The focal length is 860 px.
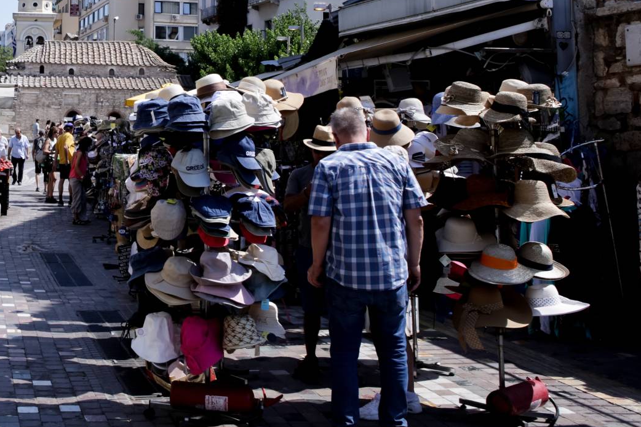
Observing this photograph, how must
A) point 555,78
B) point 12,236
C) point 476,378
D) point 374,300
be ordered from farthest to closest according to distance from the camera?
point 12,236 → point 555,78 → point 476,378 → point 374,300

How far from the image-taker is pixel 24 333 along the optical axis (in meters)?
7.18

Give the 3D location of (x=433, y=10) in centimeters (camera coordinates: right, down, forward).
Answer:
(124, -222, 938)

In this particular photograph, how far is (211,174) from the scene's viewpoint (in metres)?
5.27

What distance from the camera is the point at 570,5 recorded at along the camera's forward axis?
26.5 ft

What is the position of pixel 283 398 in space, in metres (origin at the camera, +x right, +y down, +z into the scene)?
(-0.24, 1.22, 5.69)

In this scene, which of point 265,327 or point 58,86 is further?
point 58,86

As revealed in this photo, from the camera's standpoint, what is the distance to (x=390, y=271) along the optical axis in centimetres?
465

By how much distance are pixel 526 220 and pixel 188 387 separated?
225 cm

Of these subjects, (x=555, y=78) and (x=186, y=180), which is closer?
(x=186, y=180)

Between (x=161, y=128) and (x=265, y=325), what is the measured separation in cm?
135

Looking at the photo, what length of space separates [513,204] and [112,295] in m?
5.25

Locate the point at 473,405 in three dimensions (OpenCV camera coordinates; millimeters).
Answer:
(960, 1201, 5371)

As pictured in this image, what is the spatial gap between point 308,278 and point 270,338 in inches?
102

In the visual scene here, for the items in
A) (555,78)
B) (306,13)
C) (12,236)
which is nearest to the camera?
(555,78)

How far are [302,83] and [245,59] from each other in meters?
34.6

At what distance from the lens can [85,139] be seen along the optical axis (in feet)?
51.4

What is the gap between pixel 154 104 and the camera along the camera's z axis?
17.3 feet

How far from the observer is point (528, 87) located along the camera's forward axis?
5517mm

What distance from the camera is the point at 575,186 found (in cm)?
740

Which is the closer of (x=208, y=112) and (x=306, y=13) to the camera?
(x=208, y=112)

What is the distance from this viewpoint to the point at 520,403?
508cm

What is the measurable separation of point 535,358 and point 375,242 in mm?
2924
